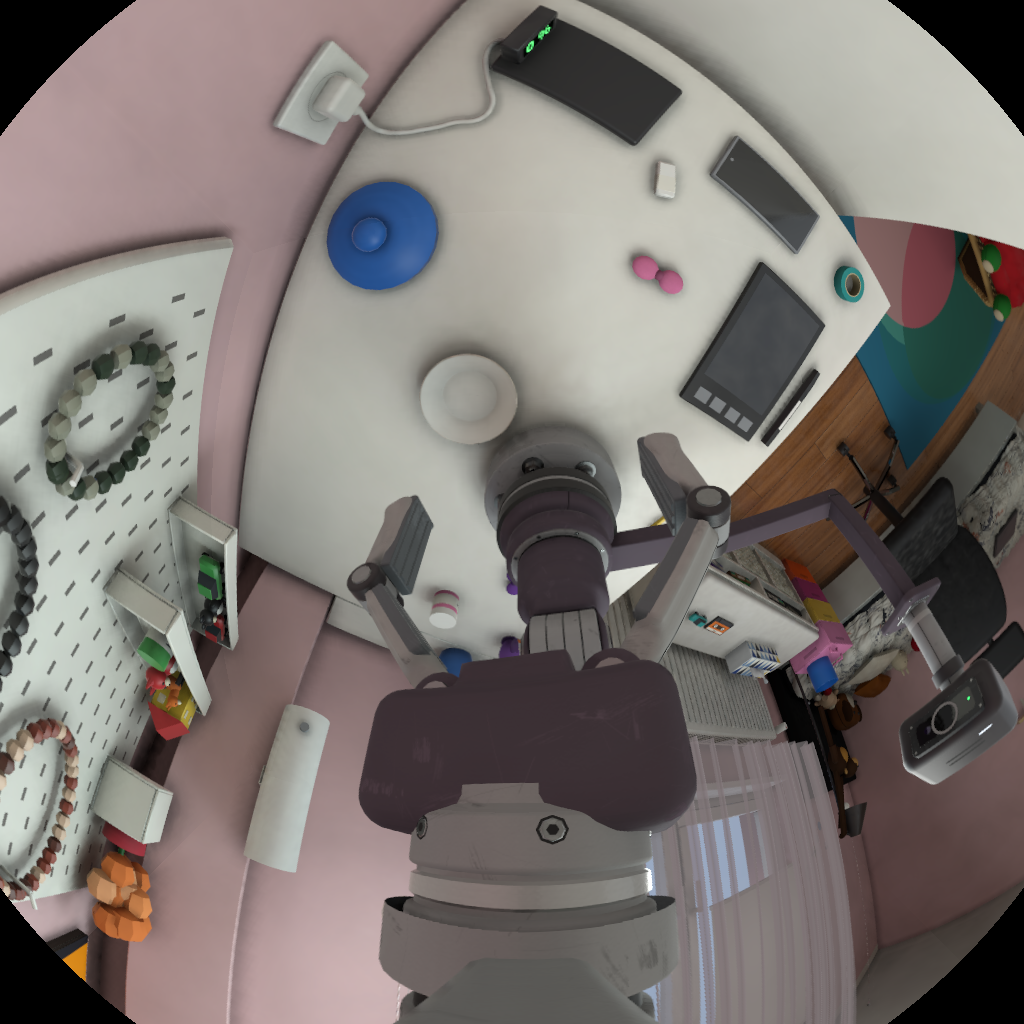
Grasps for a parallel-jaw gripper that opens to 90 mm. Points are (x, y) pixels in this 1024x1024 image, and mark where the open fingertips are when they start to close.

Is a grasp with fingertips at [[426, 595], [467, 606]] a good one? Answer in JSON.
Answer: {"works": true}

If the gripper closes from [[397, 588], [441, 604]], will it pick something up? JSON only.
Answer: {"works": false, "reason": "finger_hits_object"}

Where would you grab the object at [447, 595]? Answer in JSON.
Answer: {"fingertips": [[426, 602], [464, 609]]}

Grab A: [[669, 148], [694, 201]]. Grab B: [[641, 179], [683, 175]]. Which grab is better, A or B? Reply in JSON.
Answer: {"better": "B", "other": "slips"}

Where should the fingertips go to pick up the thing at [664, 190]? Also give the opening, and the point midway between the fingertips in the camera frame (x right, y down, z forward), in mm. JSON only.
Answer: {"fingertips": [[643, 177], [681, 185]], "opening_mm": 42, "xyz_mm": [154, -336, 265]}

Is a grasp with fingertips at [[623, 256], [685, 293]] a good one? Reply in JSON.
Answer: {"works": true}

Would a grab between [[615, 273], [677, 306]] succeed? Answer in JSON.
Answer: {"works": false, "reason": "slips"}

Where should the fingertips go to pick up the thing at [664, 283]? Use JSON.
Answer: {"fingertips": [[646, 292], [664, 256]]}

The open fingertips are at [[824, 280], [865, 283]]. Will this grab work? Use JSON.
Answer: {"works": true}

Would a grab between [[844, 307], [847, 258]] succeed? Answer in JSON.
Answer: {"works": true}

